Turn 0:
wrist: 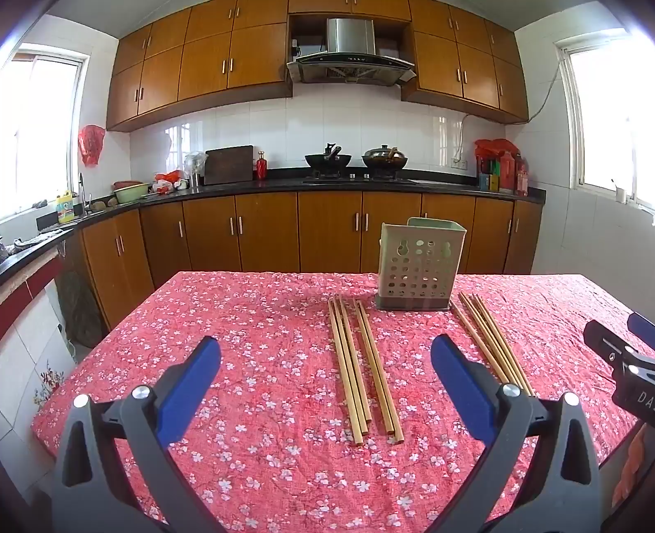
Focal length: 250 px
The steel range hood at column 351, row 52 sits 118.3 centimeters from the camera.
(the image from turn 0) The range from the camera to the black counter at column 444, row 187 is 149.7 centimeters.
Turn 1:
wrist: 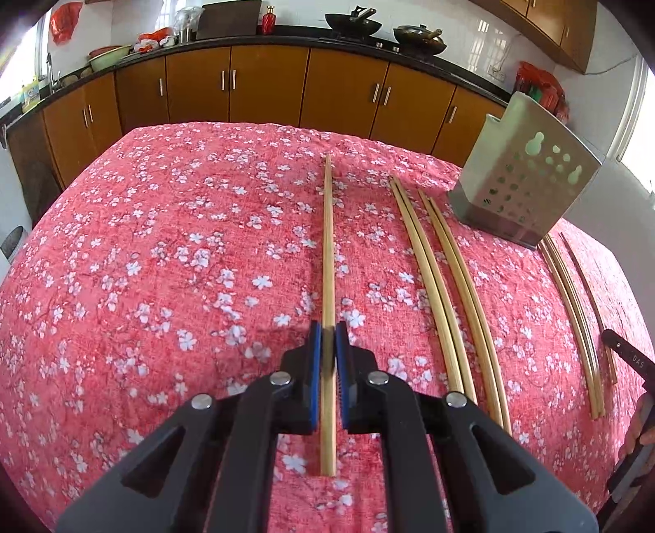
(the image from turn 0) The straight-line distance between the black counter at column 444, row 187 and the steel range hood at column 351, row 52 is 108.3 centimeters.
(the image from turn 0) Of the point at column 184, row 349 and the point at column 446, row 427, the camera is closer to the point at column 446, row 427.
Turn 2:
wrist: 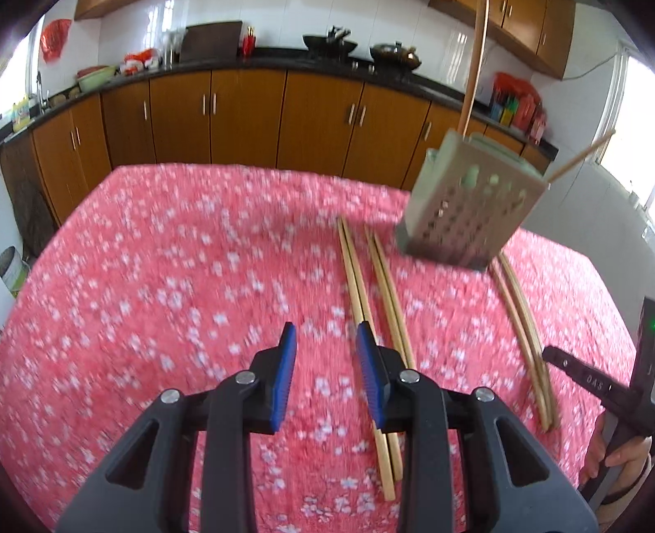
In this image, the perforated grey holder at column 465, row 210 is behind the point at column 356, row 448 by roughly 9.0 centimeters.
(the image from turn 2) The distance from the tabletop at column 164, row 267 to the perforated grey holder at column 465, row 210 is 29.4 centimeters.
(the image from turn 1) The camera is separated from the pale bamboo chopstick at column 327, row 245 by 16.7 centimeters.
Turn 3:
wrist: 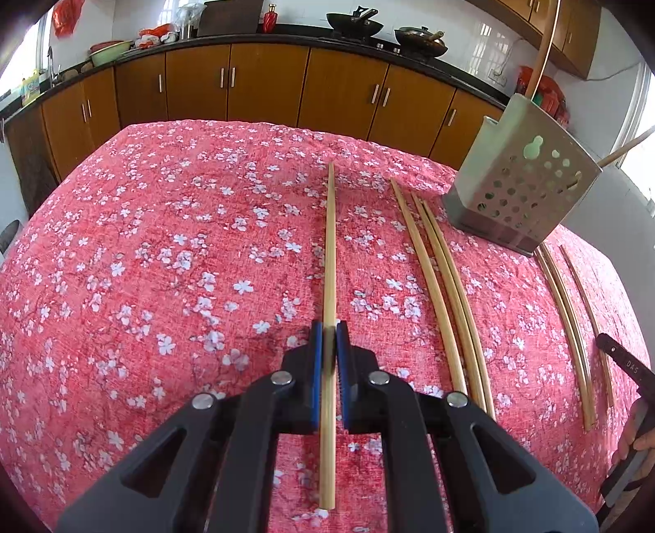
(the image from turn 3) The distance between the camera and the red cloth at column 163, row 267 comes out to 13.3 centimeters.
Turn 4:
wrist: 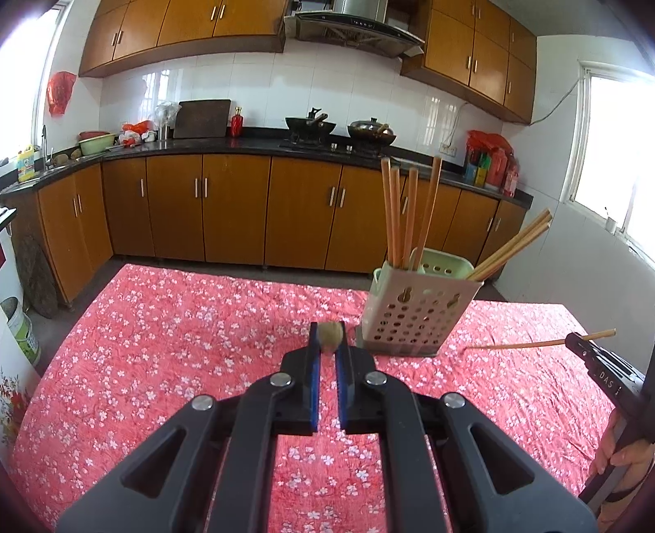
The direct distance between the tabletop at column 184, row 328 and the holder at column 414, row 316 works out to 31.4 centimeters.
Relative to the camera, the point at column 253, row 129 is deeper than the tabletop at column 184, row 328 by 126.0 centimeters.
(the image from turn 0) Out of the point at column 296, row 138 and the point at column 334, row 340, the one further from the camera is the point at column 296, row 138.
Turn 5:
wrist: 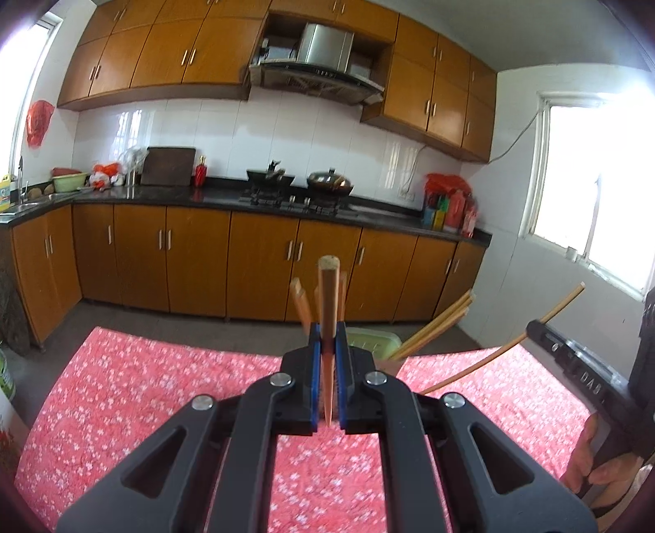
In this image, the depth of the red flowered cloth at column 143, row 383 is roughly 31.0 centimeters.
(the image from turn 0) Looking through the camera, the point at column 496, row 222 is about 151.2 centimeters away.
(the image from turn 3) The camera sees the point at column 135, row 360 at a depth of 9.6 centimeters.
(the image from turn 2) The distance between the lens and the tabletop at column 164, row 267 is 19.8 centimeters.
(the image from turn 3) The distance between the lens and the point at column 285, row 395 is 7.2 centimeters.
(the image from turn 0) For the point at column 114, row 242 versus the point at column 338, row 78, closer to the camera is the point at column 114, row 242.
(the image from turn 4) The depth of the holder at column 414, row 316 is 30.4 centimeters.
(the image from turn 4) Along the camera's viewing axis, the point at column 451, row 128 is 171.7 centimeters out.
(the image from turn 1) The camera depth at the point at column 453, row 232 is 21.2 centimeters.
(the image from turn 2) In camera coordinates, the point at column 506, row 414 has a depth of 5.3 centimeters.
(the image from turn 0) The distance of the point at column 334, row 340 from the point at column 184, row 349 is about 21.3 centimeters.
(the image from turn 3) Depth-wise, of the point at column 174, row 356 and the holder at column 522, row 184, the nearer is the point at column 174, row 356.
